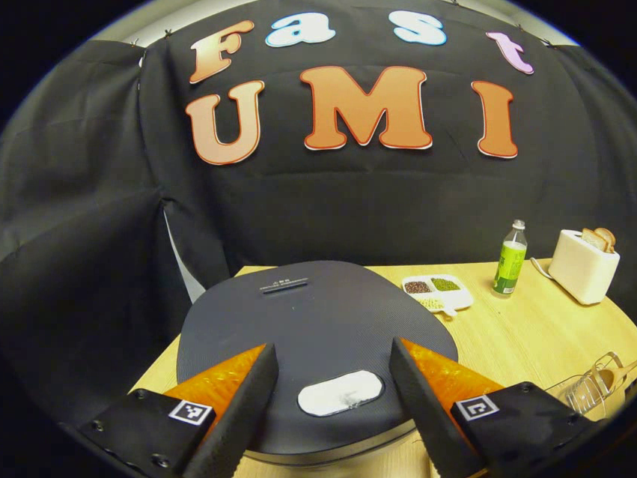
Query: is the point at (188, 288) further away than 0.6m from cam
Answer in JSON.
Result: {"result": true}
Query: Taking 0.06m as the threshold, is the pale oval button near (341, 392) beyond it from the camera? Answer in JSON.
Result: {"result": true}
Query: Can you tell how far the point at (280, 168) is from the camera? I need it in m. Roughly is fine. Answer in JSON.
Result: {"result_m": 0.68}
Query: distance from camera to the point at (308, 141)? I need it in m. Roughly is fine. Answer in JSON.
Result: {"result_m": 0.63}
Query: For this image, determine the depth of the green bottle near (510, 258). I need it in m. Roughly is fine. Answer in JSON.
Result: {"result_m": 0.41}
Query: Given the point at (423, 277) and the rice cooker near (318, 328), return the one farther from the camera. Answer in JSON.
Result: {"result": "point at (423, 277)"}
